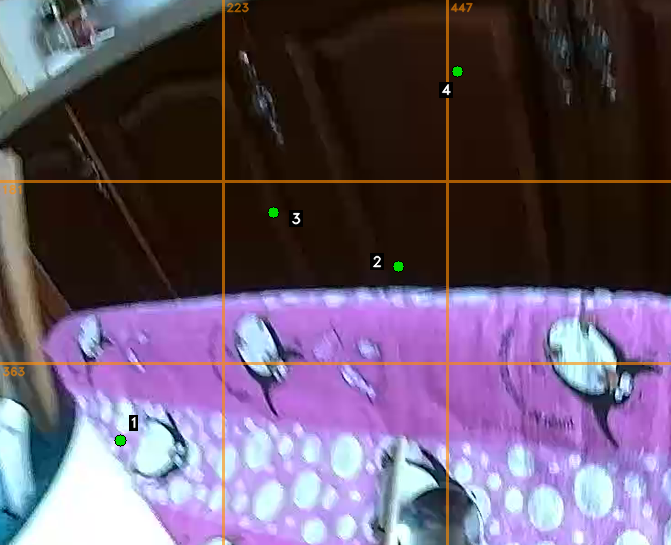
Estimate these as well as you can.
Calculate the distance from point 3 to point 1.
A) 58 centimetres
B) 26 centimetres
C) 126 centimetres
A
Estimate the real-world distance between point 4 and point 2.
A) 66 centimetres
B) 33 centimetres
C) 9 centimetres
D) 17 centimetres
B
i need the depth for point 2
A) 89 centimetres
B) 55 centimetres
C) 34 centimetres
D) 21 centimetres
A
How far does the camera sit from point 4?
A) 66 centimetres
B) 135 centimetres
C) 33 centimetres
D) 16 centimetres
A
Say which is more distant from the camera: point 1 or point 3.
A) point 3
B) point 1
A
